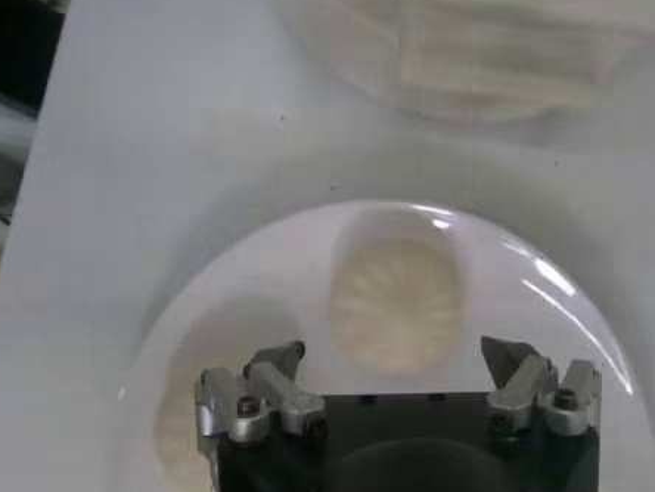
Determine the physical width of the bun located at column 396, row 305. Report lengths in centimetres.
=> About 8.1 cm.
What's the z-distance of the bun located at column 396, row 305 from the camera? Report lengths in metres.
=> About 0.304 m.
